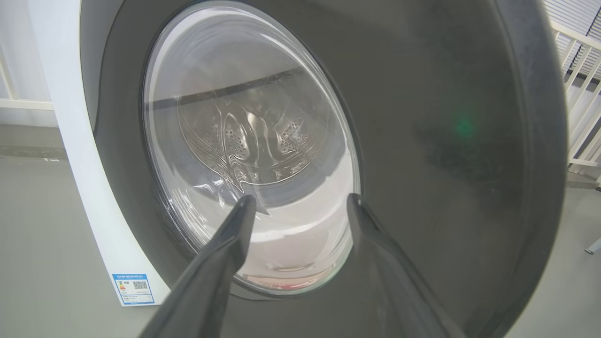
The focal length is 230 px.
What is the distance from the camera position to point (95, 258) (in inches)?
23.37

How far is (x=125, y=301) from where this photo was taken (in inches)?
20.36

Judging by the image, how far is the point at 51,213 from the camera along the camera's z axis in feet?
2.209

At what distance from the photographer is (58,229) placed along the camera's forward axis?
0.636m

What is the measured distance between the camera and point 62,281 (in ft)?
1.702

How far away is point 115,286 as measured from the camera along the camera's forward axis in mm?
489

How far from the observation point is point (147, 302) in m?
0.527
